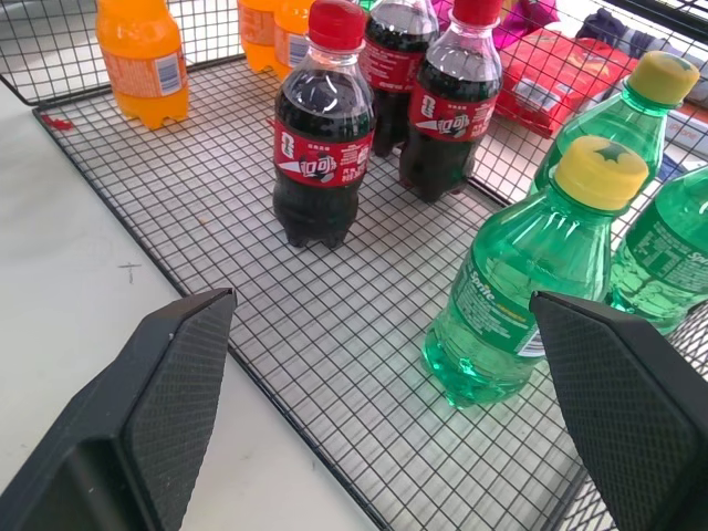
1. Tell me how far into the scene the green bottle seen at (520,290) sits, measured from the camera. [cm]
18.6 cm
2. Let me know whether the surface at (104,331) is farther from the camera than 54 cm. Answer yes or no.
No
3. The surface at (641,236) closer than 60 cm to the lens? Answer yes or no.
Yes
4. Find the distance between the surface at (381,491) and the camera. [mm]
225 mm
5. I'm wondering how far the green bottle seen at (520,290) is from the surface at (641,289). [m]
0.139 m
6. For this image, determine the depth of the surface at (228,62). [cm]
48.4 cm
